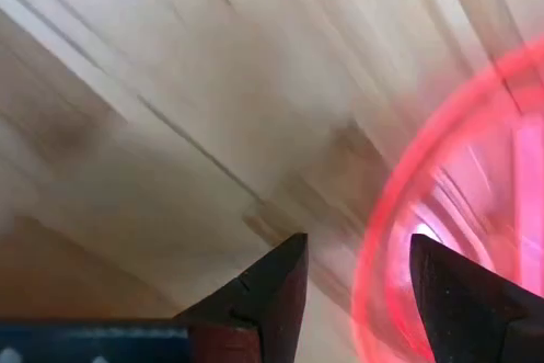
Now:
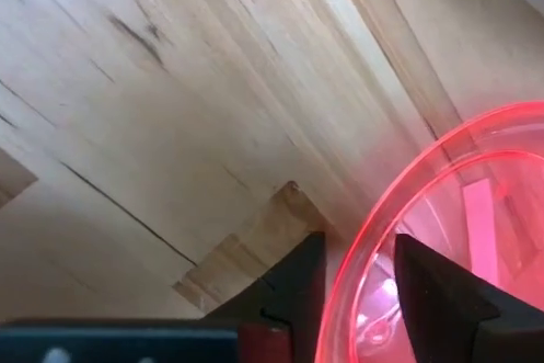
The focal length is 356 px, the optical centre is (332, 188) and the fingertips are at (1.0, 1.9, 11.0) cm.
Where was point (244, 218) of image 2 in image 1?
[307, 157]
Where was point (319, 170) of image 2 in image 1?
[376, 105]
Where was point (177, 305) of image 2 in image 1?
[247, 234]
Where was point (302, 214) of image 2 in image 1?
[361, 152]
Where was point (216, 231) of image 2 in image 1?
[279, 167]
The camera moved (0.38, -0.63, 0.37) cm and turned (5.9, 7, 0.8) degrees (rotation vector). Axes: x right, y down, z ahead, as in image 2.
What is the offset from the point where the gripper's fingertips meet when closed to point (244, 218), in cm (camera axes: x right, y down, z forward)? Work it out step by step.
Same point in image 1: (307, 157)
Lens distortion: small
Corrected for the turn = (307, 157) rotated by (-5.9, -7, -0.8) degrees = (263, 194)
Parallax in y = 194 - 218 = -24 px
Pixels from centre = 194 - 188 = 6 px
Depth = (focal length * move down - pixels from centre * move ahead) / parallax = (356 * (-0.63) - 6 * 0.37) / (-24) = (-224.28 - 2.22) / (-24) = -226.5 / (-24) = 9.4 cm
Right of the camera = (x - centre x) * depth / focal length = (244 - 332) * 9.4 / 356 = -2.3 cm
Down from the camera = (y - centre y) * depth / focal length = (218 - 188) * 9.4 / 356 = 0.8 cm
Offset = (right, down, depth) - fingertips = (-2.3, 0.8, 9.4) - (1.0, 1.9, 11.0) = (-3.3, -1.1, -1.6) cm
Between the fingers? maybe
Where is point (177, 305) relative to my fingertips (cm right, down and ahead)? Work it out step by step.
Same point in image 1: (247, 234)
Lens distortion: small
Corrected for the turn = (247, 234) rotated by (-5.9, -7, -0.8) degrees = (198, 276)
Parallax in y = 276 - 305 = -29 px
Pixels from centre = 276 - 188 = 88 px
Depth = (focal length * move down - pixels from centre * move ahead) / parallax = (356 * (-0.63) - 88 * 0.37) / (-29) = (-224.28 - 32.56) / (-29) = -256.84 / (-29) = 8.9 cm
Right of the camera = (x - centre x) * depth / focal length = (177 - 332) * 8.9 / 356 = -3.9 cm
Down from the camera = (y - centre y) * depth / focal length = (305 - 188) * 8.9 / 356 = 2.9 cm
Offset = (right, down, depth) - fingertips = (-3.9, 2.9, 8.9) - (1.0, 1.9, 11.0) = (-4.9, 1.0, -2.1) cm
Between the fingers? maybe
